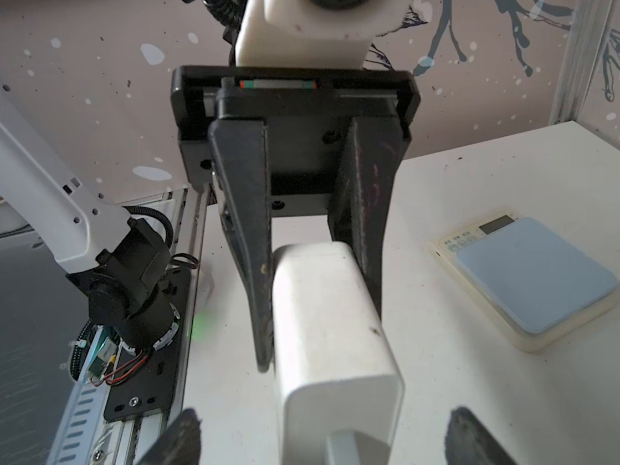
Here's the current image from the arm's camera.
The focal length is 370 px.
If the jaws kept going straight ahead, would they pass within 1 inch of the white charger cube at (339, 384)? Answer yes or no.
Yes
